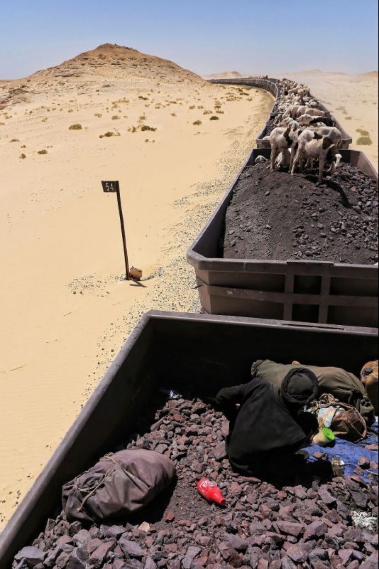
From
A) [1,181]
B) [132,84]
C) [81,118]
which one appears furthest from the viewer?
[132,84]

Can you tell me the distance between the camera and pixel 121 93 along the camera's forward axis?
50.4 m

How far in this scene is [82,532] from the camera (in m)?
2.94

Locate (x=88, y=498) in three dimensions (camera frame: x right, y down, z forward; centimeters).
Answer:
(-70, 149, 300)

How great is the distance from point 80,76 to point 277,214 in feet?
231

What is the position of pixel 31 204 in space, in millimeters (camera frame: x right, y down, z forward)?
(-5439, -2759, 14789)

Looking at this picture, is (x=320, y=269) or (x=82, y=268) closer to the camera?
(x=320, y=269)

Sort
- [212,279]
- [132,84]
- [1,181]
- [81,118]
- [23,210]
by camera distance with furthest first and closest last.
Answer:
[132,84], [81,118], [1,181], [23,210], [212,279]

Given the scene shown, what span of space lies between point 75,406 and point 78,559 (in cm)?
273

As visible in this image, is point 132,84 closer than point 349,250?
No

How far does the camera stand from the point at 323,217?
537 centimetres

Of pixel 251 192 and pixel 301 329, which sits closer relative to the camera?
pixel 301 329

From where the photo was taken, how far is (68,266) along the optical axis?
947 cm

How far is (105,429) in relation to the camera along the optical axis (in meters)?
3.57

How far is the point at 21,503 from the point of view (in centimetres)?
275

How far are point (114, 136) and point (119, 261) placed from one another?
1877cm

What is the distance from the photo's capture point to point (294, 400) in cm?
310

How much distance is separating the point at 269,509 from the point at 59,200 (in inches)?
533

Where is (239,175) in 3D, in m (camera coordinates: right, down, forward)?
(0.87, -1.88, 7.46)

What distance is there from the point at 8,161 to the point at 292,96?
14444 mm

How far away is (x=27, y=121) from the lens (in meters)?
35.2

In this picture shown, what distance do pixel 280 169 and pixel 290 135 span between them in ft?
2.03

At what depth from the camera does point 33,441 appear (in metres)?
4.87
